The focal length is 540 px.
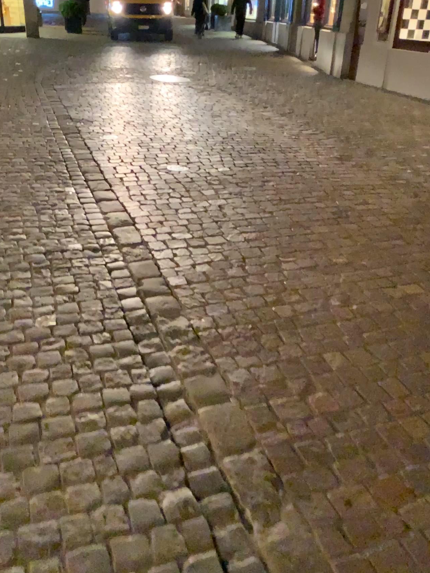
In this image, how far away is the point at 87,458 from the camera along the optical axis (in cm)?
166

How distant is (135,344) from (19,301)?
64 cm

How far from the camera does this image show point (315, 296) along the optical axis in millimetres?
2649

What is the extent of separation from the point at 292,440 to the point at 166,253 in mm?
1516

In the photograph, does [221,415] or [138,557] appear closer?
[138,557]

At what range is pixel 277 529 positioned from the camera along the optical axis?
1.49m

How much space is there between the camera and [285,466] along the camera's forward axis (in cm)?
170

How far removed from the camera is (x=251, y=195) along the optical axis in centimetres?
401

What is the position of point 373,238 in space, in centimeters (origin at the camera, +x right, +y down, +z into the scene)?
(100, -30, 336)

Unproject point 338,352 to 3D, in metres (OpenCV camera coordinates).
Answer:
(0.51, 0.27, 2.24)

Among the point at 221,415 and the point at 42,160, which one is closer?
the point at 221,415

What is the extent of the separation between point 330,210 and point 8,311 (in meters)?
2.33

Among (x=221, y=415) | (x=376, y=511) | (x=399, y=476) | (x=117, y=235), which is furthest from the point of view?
(x=117, y=235)

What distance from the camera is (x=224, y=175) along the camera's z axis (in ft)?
14.5

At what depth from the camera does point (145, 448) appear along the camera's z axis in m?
1.73

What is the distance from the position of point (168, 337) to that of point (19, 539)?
3.45 ft

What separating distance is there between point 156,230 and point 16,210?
0.97 metres

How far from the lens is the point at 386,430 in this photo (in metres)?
1.84

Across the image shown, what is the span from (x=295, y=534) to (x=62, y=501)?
65 centimetres

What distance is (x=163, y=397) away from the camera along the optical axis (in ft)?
6.42

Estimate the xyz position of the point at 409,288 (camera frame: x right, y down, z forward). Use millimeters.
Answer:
(996, 13, 2754)

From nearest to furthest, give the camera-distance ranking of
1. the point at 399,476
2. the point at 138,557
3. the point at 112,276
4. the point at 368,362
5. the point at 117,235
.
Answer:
1. the point at 138,557
2. the point at 399,476
3. the point at 368,362
4. the point at 112,276
5. the point at 117,235

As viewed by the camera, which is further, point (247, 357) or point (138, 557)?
point (247, 357)
